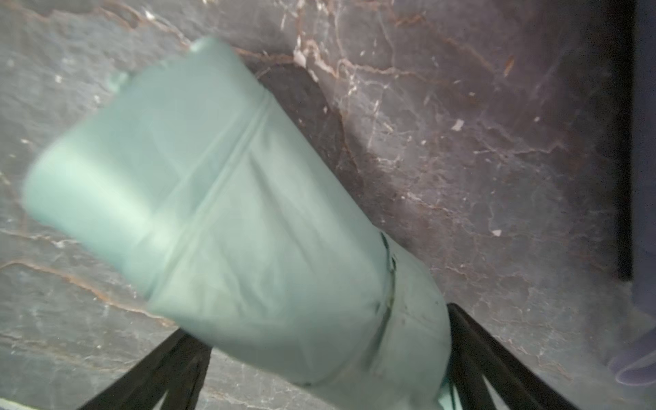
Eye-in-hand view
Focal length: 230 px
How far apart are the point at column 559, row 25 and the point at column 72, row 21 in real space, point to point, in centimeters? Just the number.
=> 16.3
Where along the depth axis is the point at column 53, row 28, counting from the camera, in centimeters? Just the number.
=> 7.2
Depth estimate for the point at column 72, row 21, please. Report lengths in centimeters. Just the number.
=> 7.2
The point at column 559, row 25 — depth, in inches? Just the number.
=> 3.2
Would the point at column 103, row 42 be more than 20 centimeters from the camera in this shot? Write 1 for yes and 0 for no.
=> 0
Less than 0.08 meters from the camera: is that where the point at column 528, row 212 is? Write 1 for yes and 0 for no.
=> 0
